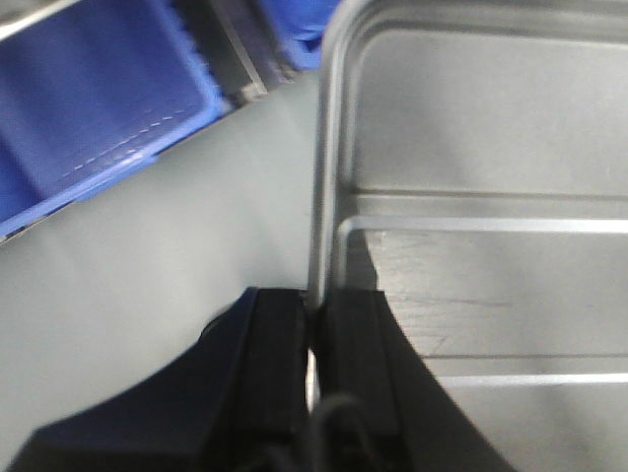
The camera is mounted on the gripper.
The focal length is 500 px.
Guess how far the grey table seen at (145, 280) is from the lens. Answer: roughly 99.1 centimeters
Depth of the spot at pixel (176, 300) from the viewer? Answer: roughly 99.0 centimeters
What distance is the spot at pixel (272, 173) from the camera at? Answer: roughly 99.5 centimeters
I want to know how far the spot at pixel (109, 353) is from the camera. Answer: roughly 95.7 centimeters
camera to the spot at pixel (53, 245) distance pls Answer: roughly 99.9 centimeters
Next, the distance between the grey table seen at (145, 280) and the spot at pixel (435, 188). Answer: roughly 93.8 centimeters
Tell me which of the spot at pixel (45, 304) and the spot at pixel (560, 236) is more distant from the lens. Answer: the spot at pixel (45, 304)
